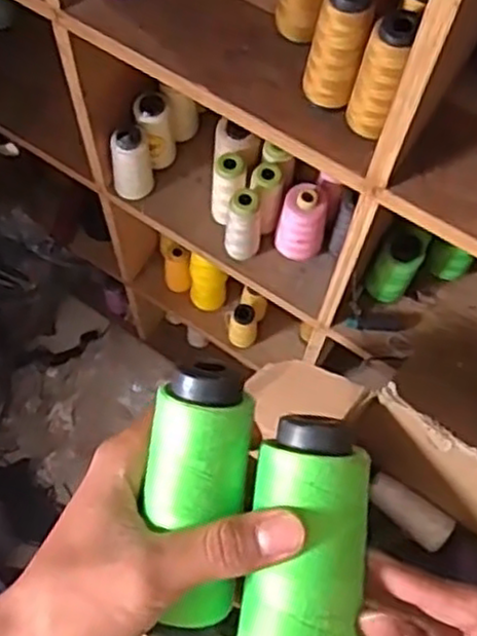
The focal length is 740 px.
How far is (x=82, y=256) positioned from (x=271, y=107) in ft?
2.416

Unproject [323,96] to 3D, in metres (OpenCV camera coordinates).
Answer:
(0.070, -0.185, 0.617)

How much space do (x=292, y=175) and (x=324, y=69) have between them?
296 millimetres

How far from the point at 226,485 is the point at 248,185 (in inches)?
23.36

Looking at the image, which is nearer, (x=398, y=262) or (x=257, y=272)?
(x=398, y=262)

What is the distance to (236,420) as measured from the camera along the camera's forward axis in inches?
11.97

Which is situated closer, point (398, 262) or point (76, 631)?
point (76, 631)

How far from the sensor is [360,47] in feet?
1.826

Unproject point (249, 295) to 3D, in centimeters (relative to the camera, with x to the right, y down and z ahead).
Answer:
(1.5, -3.6, 115.6)

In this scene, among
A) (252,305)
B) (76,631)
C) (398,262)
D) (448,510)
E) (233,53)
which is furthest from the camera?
(252,305)

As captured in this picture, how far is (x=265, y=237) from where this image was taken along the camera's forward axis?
918mm

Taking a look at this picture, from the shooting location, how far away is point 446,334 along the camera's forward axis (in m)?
0.899

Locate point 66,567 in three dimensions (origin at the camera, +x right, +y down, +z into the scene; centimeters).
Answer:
(-7.0, 10.1, 29.7)

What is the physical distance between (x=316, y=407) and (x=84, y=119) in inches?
15.94

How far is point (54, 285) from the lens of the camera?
4.460 ft

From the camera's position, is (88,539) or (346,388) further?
(346,388)

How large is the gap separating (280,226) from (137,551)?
0.642 metres

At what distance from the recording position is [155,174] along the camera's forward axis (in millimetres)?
952

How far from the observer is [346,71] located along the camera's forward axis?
22.84 inches

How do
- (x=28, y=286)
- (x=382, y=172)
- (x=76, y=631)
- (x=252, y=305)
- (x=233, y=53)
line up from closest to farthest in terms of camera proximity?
(x=76, y=631) → (x=382, y=172) → (x=233, y=53) → (x=252, y=305) → (x=28, y=286)

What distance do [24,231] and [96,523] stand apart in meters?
0.972

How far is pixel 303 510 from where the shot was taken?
0.291m

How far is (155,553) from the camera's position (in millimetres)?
286
